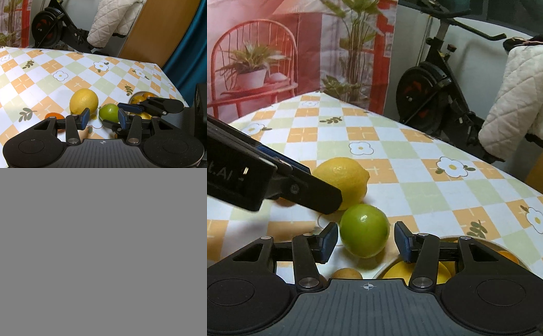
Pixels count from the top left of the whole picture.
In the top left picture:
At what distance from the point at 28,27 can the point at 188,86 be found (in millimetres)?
1327

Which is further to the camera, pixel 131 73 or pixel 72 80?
pixel 131 73

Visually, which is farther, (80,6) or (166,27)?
(80,6)

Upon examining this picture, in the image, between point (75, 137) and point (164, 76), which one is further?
point (164, 76)

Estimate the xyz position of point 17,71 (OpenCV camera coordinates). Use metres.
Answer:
(-0.254, -0.040, 0.221)

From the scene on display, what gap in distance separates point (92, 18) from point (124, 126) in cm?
123.7

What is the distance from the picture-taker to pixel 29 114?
0.543ft

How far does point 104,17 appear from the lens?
2.000 feet

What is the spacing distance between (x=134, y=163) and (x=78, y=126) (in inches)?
2.83

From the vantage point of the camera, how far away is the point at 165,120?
138mm

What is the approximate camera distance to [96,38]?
0.698 m

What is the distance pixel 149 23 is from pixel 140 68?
0.958 ft

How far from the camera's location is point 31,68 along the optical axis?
0.249 meters

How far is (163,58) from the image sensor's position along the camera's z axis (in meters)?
0.597

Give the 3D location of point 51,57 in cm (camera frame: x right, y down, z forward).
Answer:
(-18.0, -9.4, 31.5)

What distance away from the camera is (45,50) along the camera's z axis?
0.334 meters

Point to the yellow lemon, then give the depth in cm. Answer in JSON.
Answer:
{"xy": [84, 101], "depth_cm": 18.2}

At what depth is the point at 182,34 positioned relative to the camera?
450 mm
